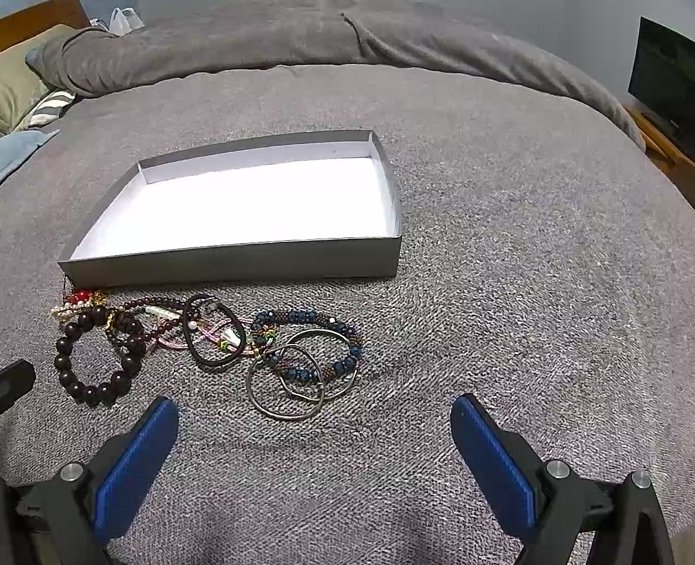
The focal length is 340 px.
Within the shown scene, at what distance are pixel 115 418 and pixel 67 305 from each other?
121mm

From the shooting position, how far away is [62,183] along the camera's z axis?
40.5 centimetres

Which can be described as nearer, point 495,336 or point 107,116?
point 495,336

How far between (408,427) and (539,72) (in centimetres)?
87.8

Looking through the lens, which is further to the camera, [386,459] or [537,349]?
[537,349]

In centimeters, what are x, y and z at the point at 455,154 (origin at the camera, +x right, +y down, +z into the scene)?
(13.4, -15.6, 38.1)

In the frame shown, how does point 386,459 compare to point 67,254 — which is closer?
point 386,459

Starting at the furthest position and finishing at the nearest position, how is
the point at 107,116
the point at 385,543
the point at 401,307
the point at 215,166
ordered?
the point at 107,116, the point at 215,166, the point at 401,307, the point at 385,543

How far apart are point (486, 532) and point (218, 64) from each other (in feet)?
3.227

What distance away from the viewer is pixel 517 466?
0.070 metres

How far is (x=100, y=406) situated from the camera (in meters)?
0.181

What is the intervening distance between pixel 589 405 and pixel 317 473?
0.196 meters

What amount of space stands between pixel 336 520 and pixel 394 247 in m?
0.174

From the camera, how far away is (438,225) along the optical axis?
285 millimetres

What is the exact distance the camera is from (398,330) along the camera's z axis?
0.709 feet

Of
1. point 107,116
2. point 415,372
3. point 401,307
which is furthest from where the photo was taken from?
point 107,116

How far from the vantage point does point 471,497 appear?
159 millimetres

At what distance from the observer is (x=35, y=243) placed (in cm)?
30.6

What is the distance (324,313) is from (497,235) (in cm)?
17.0

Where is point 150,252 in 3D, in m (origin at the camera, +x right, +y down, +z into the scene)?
(-0.141, -0.024, 0.216)

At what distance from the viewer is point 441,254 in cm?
26.1

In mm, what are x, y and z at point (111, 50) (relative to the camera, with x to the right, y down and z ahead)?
(-751, -811, 731)

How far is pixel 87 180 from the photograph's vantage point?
1.292ft
